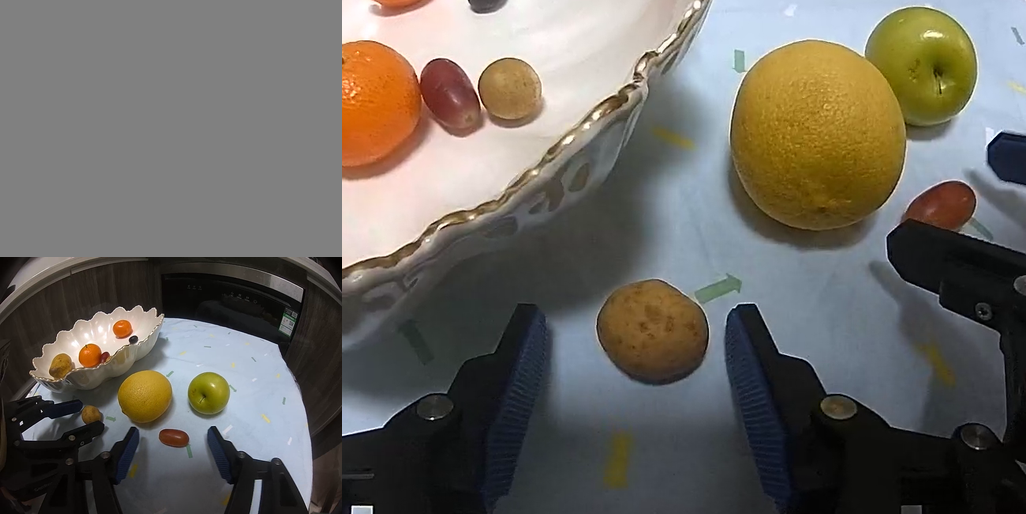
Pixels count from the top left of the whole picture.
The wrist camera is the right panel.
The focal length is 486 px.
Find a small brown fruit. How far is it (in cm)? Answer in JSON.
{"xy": [650, 329], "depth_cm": 10.9}
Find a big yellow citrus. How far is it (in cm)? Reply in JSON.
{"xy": [816, 134], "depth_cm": 11.6}
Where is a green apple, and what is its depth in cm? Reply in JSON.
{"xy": [923, 66], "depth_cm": 15.1}
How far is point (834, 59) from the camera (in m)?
0.125
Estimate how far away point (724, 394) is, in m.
0.117
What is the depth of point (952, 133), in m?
0.171
